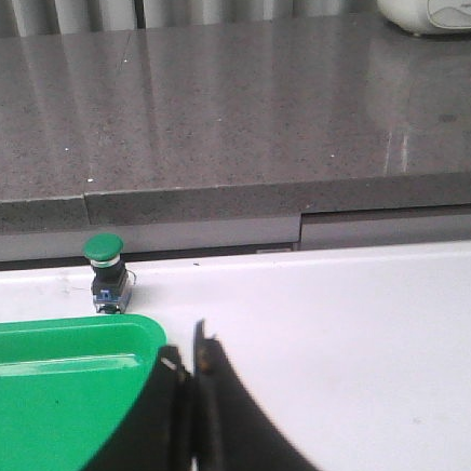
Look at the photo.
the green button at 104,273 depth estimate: 50.0 cm.
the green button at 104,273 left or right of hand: Left.
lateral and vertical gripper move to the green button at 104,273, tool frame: Left 7.8 cm, down 13.5 cm.
